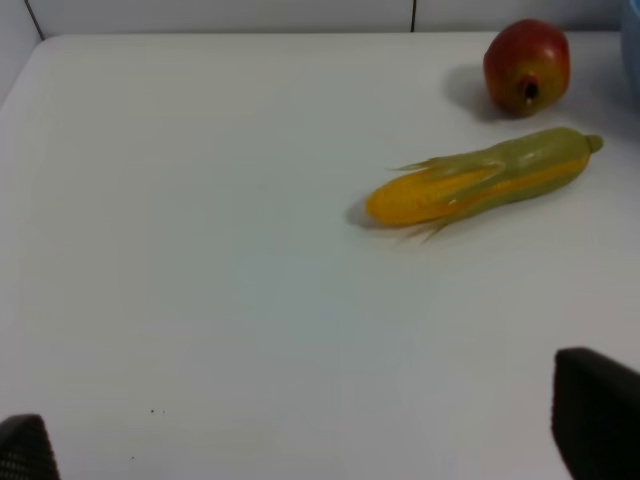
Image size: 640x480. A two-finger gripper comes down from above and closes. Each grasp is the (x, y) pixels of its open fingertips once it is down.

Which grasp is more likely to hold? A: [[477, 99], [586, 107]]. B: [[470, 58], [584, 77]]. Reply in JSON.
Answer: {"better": "B", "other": "misses"}

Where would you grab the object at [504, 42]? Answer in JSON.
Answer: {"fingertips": [[473, 70], [582, 68]]}

